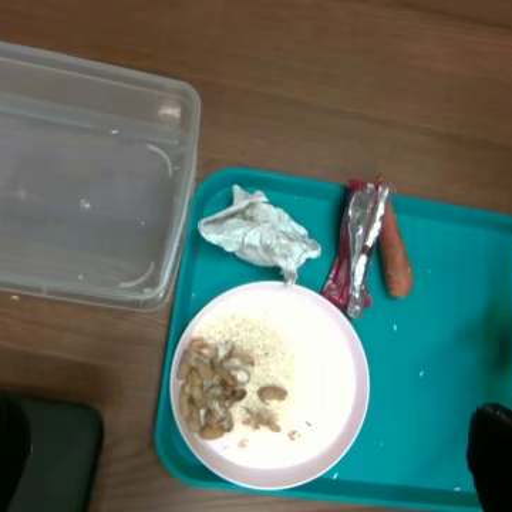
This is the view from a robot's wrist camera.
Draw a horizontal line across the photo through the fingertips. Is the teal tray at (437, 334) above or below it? above
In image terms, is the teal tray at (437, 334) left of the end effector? nope
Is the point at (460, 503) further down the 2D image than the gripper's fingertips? yep
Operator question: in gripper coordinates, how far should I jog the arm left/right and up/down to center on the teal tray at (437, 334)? 8 in right, then 8 in down
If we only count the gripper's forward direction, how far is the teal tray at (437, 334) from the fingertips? about 13 in
